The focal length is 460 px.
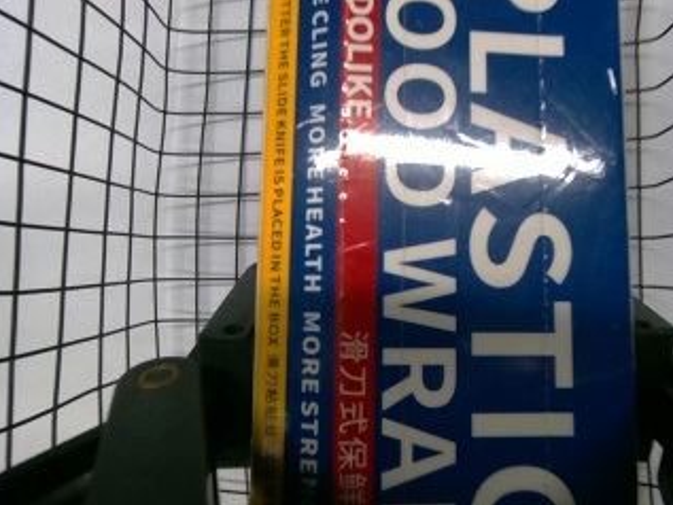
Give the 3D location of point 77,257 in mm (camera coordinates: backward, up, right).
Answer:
(-164, -2, -87)

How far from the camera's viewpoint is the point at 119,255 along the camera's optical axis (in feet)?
0.526

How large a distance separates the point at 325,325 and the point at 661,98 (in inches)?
4.78

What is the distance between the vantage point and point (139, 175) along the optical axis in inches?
6.27

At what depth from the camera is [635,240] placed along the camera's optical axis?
119 millimetres

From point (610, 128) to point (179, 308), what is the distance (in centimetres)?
13.5

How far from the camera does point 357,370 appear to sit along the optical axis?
0.054 m

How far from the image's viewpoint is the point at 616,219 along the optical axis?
0.174 ft

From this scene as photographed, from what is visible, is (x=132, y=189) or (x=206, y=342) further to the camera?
(x=132, y=189)

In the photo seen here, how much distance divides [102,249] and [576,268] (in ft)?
0.457

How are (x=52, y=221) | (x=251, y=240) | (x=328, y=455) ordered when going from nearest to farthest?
1. (x=328, y=455)
2. (x=251, y=240)
3. (x=52, y=221)

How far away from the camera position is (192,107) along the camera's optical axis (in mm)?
155

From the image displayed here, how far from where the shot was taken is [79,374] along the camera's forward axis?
0.163 metres

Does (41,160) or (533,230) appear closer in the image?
(533,230)

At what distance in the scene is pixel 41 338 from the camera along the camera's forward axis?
0.167 m

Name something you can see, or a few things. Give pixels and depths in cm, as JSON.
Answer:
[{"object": "plastic wrap box", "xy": [459, 276], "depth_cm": 5.4}]

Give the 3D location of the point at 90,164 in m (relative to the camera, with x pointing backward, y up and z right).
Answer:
(-0.164, 0.030, -0.083)

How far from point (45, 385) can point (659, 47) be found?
8.61 inches
